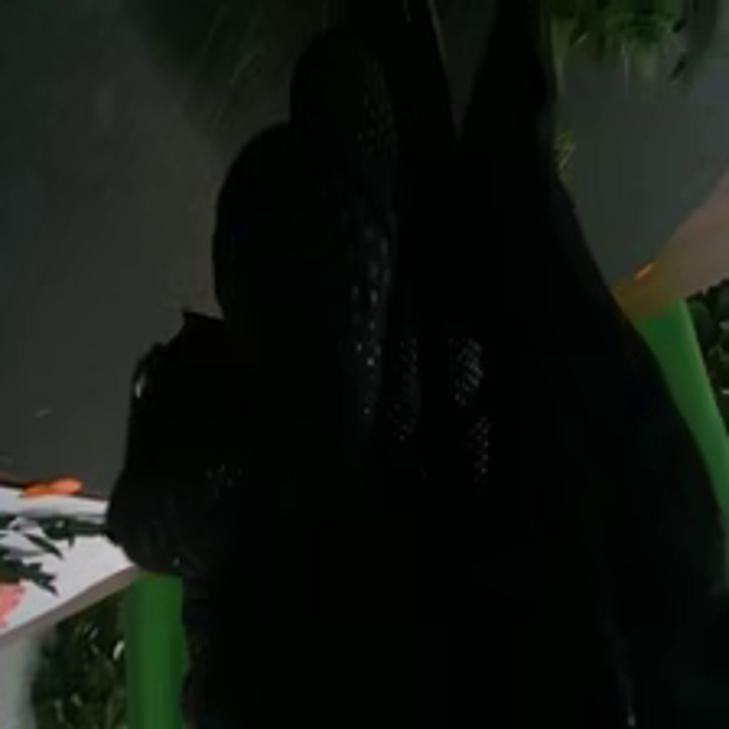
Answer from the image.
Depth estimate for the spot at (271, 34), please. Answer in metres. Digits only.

0.098

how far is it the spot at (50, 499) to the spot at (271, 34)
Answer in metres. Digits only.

0.231

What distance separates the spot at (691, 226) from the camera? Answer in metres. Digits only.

0.282

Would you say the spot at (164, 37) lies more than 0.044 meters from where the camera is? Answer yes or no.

yes

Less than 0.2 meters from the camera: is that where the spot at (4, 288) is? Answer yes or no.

yes

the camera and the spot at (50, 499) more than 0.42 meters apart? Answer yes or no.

no

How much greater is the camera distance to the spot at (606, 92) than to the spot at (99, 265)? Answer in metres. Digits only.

0.022

